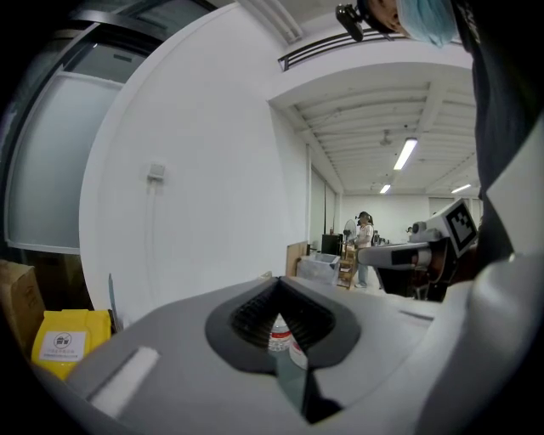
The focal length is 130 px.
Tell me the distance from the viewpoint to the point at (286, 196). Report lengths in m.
about 1.552m
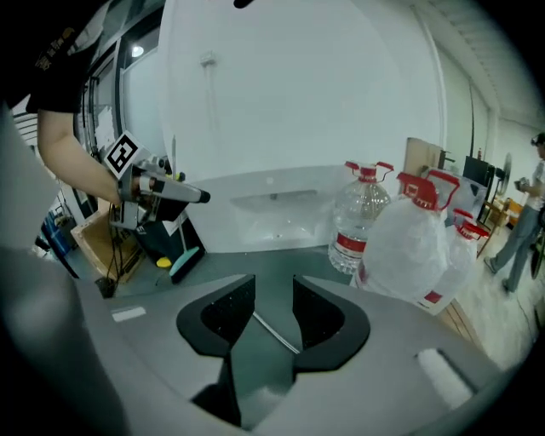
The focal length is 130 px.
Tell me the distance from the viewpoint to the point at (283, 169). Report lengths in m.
about 0.550m
